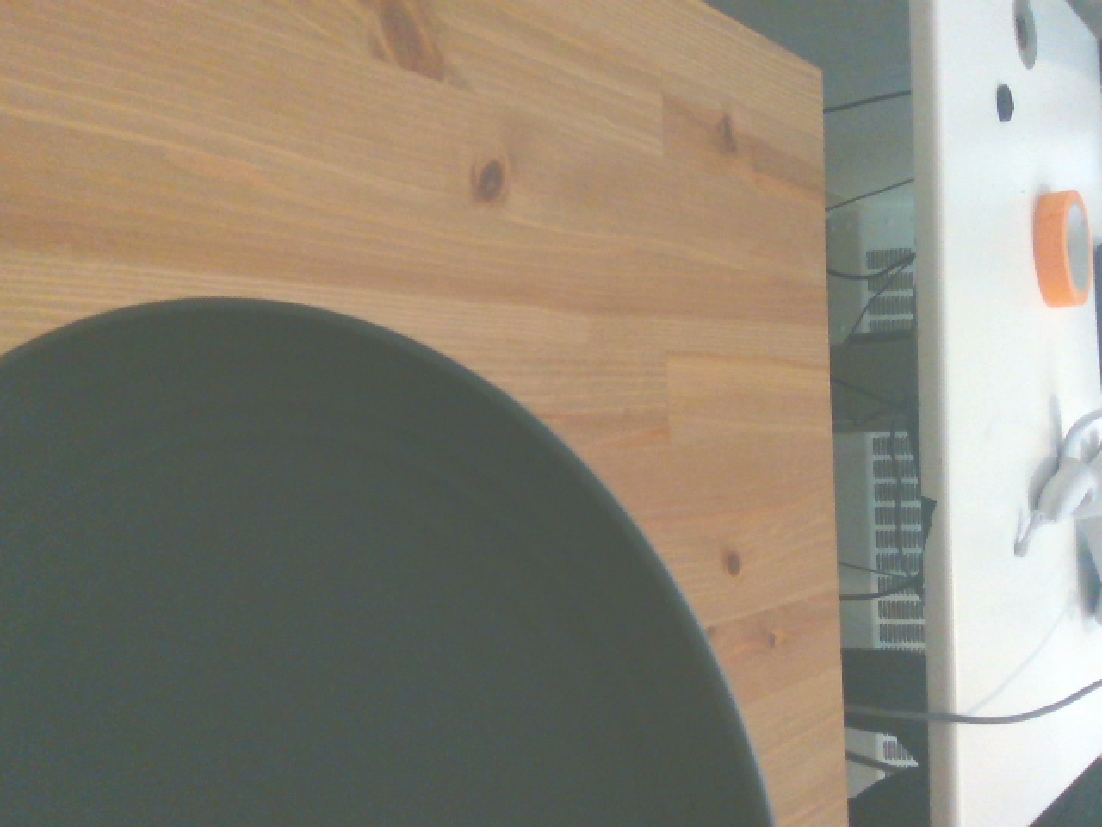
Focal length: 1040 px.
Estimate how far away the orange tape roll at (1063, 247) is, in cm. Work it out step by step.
Real span ≈ 10.7 cm
Edges: (1055, 191), (1070, 308)
Span in pixels = √((1070 − 1055)² + (308 − 191)²) = 118 px
Distance from the camera = focal length × real span ÷ span in pixels = 1040 × 10.7 ÷ 118 = 94.3 cm
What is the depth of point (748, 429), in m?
0.56
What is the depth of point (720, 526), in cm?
53.9
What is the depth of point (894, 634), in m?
2.16
